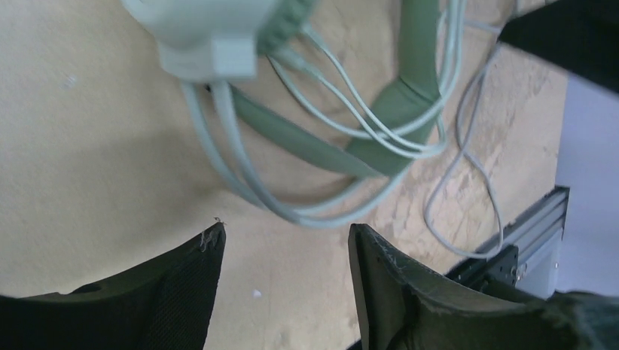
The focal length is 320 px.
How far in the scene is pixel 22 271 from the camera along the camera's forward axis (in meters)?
0.135

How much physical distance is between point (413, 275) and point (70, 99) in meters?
0.149

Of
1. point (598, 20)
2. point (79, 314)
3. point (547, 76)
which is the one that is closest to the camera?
point (79, 314)

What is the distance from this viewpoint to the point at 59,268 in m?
0.143

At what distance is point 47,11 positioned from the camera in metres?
0.126

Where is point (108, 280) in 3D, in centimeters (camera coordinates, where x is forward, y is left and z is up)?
(8.2, 5.2, -2.7)

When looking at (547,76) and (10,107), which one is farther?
(547,76)

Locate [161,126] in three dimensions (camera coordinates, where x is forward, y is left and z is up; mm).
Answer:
(157, 72, 23)

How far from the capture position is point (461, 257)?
0.371 metres

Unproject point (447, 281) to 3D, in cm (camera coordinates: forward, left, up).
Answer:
(9.0, -3.9, -3.0)

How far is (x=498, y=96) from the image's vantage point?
1.163ft

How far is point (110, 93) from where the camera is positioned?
0.142m

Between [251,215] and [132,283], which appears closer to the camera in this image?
[132,283]

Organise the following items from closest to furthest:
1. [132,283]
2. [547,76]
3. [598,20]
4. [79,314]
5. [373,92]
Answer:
[79,314], [132,283], [598,20], [373,92], [547,76]

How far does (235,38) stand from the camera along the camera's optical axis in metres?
0.105

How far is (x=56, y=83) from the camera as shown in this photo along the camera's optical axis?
0.429 ft

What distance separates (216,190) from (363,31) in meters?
0.146

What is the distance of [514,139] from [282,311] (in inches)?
13.91

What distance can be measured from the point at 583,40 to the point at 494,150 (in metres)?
0.246

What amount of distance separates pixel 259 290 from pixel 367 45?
0.597ft

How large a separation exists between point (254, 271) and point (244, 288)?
12 mm

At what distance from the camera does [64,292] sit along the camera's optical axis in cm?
14.6

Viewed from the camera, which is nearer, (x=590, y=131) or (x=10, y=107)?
(x=10, y=107)
